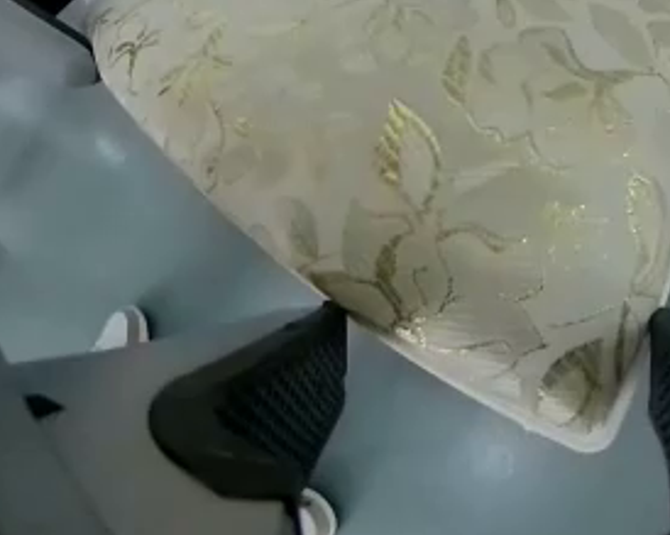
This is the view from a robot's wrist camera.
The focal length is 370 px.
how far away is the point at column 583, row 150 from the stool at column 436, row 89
4.1 centimetres
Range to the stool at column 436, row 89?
8.4 centimetres
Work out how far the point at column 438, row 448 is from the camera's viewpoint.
47.2 centimetres
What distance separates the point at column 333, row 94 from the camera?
9.6 centimetres
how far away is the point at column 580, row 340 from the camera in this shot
6.7 centimetres
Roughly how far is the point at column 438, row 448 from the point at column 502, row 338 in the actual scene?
46.2 centimetres
